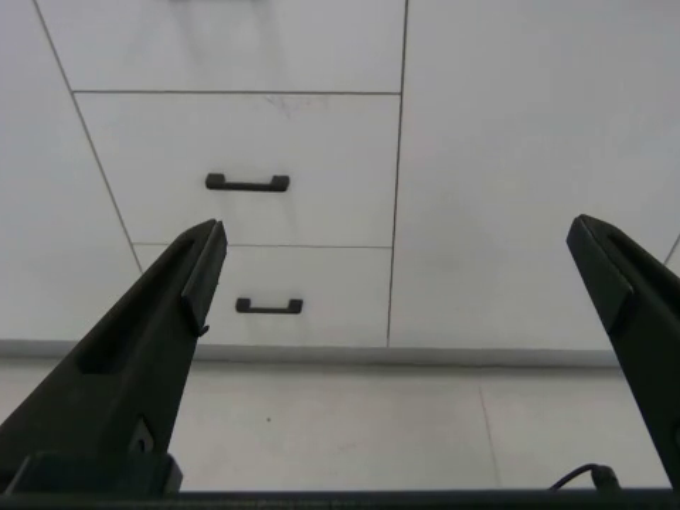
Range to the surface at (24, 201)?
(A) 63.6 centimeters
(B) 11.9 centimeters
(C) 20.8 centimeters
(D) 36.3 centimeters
(A) 63.6 centimeters
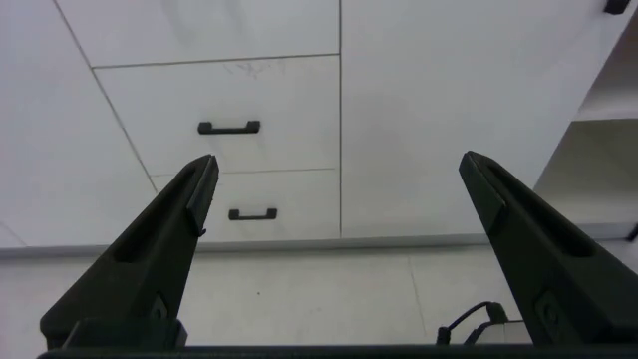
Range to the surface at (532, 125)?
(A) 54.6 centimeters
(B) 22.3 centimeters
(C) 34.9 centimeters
(A) 54.6 centimeters
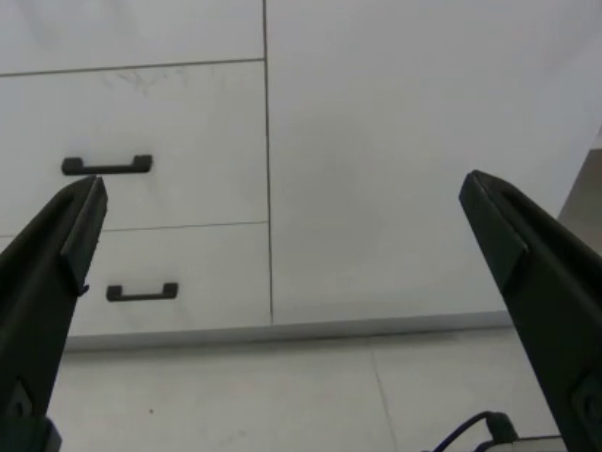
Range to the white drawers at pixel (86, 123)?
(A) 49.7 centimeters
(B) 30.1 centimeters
(A) 49.7 centimeters
